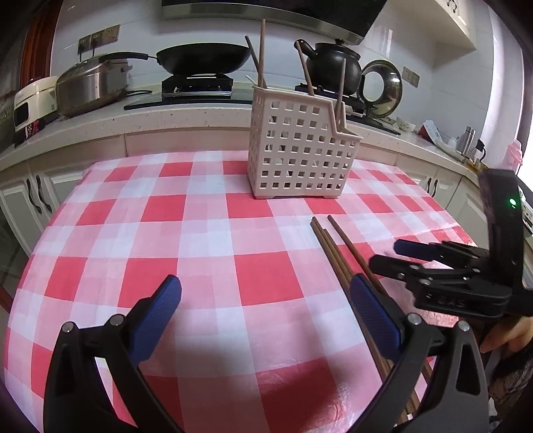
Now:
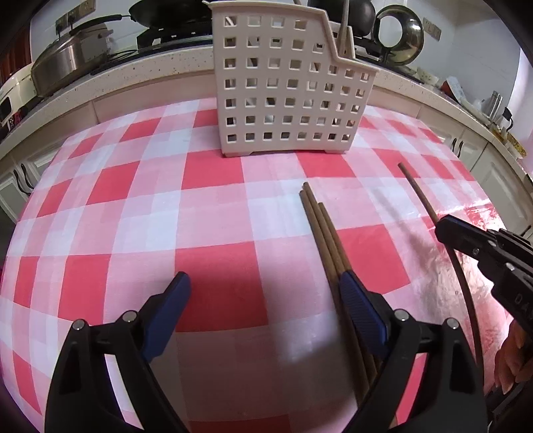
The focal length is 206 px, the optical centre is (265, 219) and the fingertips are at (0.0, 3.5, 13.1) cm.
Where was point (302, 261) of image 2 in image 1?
[318, 262]
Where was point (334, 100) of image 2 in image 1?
[332, 160]
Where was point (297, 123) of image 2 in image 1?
[307, 177]
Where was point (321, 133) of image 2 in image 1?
[322, 184]
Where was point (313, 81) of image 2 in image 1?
[319, 148]
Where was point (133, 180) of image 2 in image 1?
[184, 208]
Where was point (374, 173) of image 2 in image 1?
[358, 211]
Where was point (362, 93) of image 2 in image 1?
[350, 154]
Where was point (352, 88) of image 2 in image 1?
[344, 152]
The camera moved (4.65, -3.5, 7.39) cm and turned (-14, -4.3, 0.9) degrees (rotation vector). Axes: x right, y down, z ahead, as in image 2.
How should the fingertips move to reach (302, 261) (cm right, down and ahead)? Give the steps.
In image 1: (318, 262)
Lens distortion: small
With the camera's turn undone = (318, 262) rotated by (14, 4.3, -0.9) degrees = (334, 210)
Shift in y = 210 - 261 = -51 px
Pixels from centre = 210 - 219 = -9 px
Depth = (focal length × move down - pixels from centre × move ahead) / shift = (206 × (-3.5) - (-9) × 7.39) / (-51) = (-721 - (-66.51)) / (-51) = -654.49 / (-51) = 12.8 cm
Right of the camera = (x - centre x) × depth / focal length = (302 - 265) × 12.8 / 206 = 2.3 cm
Down from the camera = (y - centre y) × depth / focal length = (261 - 219) × 12.8 / 206 = 2.6 cm
Offset = (right, down, depth) - fingertips = (2.3, 2.6, 12.8) - (0.0, 3.5, 13.1) = (2.3, -0.9, -0.3) cm
Between the fingers? maybe
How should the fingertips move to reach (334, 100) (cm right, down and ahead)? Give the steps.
In image 1: (332, 160)
Lens distortion: too large to triangulate
Depth ≈ 15.7 cm
Right of the camera ≈ 6.2 cm
Down from the camera ≈ -10.8 cm
Offset = (right, down, depth) - fingertips = (6.2, -10.8, 15.7) - (0.0, 3.5, 13.1) = (6.2, -14.3, 2.6) cm
Between the fingers? no
